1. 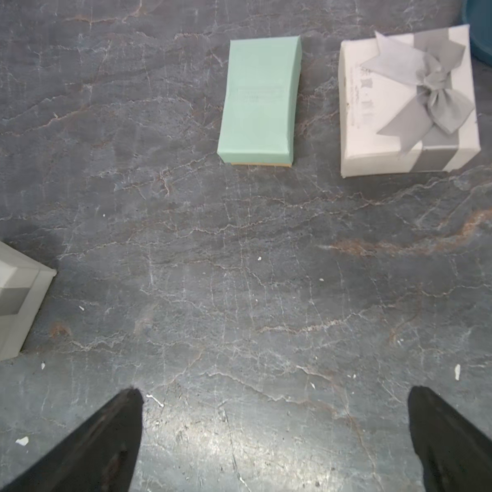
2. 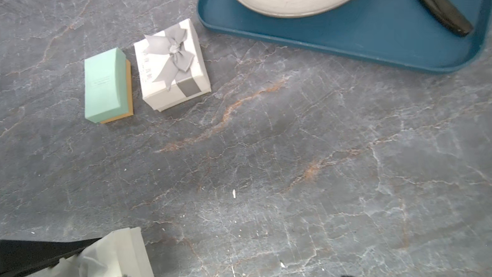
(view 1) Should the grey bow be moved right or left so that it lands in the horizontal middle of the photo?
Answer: left
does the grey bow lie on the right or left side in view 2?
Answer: left
